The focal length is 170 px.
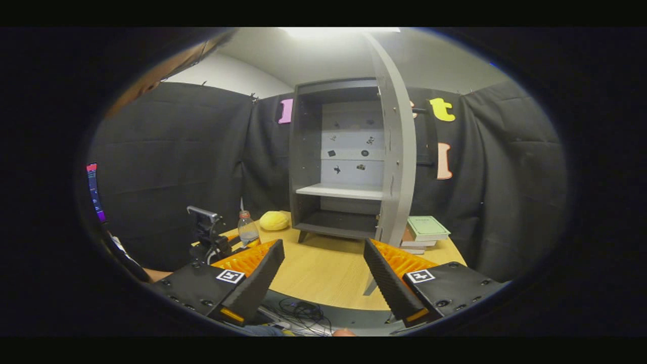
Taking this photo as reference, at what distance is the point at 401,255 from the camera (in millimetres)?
108

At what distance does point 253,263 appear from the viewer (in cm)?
9.9

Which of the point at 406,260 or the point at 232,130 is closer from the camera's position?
the point at 406,260

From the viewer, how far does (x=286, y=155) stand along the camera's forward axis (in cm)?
100.3

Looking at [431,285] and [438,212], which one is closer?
[431,285]

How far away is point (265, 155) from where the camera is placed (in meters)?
1.023

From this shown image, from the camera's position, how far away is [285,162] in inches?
39.84

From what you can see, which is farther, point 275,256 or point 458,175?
point 458,175

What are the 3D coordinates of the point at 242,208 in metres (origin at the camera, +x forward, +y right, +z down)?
(1.111, -0.624, 0.190)

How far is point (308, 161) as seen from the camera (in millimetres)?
760

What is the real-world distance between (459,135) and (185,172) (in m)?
2.033

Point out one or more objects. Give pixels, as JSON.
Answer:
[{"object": "cabinet", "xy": [338, 166]}, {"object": "bottle", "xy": [247, 230]}]

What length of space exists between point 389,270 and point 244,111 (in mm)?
1366

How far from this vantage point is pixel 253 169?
105.0 centimetres

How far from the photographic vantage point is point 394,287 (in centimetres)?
7.2

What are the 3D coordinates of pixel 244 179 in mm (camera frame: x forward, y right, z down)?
(1073, -580, -56)

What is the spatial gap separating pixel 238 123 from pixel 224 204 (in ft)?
2.391

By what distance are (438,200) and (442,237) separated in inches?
15.39
